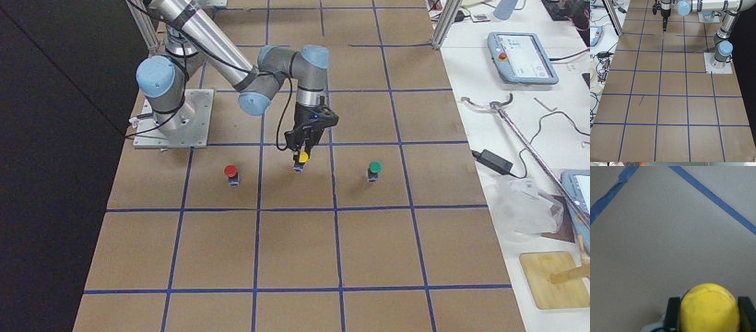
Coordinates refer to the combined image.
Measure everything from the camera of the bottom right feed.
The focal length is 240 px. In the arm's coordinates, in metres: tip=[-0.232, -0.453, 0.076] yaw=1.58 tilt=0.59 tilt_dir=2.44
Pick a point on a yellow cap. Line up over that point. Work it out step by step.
Yellow cap: pixel (709, 318)
Going straight down, the gripper lands at: (708, 311)
Error right in the picture ≈ -0.007 m
Error up in the picture ≈ -0.004 m
Picture right, in the arm's axes = (cos(yaw), sin(yaw)) = (cos(1.58), sin(1.58)) = (-0.009, 1.000)
Picture up, in the arm's axes = (-sin(yaw), cos(yaw)) = (-1.000, -0.009)
Move = error right × picture right + error up × picture up = -0.007 × (-0.009, 1.000) + (-0.004) × (-1.000, -0.009) = (0.004, -0.007) m
Target = tip + move = (-0.232, -0.453) + (0.004, -0.007) = (-0.228, -0.460) m
Distance to move = √(0.004² + (-0.007)²) = 0.008 m
Lined up before the move (within 0.02 m)? 0.008 < 0.02, so yes
